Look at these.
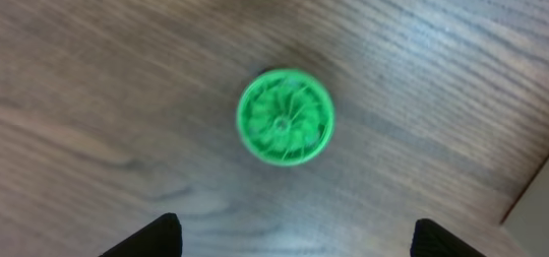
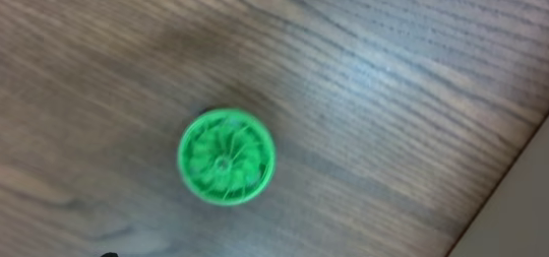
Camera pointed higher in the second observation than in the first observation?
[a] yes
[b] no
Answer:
a
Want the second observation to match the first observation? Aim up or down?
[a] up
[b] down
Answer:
b
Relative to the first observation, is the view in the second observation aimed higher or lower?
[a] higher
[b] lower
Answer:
a
